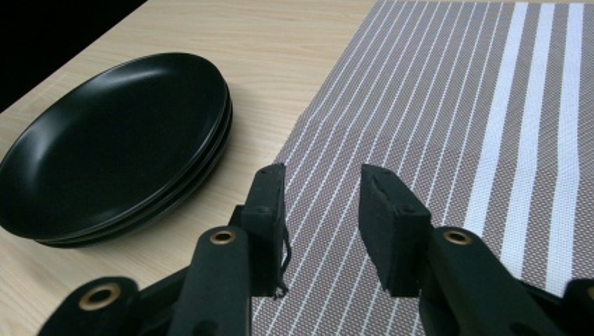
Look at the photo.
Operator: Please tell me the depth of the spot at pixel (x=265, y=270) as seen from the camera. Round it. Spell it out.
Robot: eight centimetres
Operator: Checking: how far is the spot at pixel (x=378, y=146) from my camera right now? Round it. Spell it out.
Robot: twenty-five centimetres
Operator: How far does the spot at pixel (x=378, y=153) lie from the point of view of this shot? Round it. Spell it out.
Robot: twenty-four centimetres
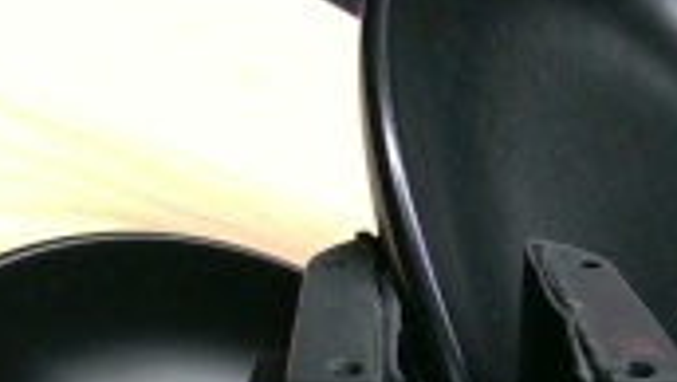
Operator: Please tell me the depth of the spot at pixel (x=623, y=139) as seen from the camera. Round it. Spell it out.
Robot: twenty centimetres
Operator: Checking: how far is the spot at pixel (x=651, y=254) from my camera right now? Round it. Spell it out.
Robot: nineteen centimetres
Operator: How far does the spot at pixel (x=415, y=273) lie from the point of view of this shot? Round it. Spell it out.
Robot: ten centimetres
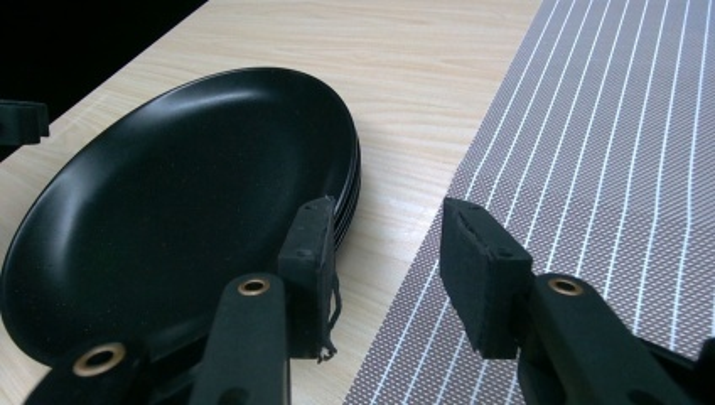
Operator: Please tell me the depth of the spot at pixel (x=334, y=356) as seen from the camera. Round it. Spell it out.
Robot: eighteen centimetres
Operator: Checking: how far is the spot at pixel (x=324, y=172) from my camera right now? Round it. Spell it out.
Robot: twenty-three centimetres
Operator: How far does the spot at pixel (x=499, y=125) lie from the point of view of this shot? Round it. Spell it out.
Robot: twenty-five centimetres
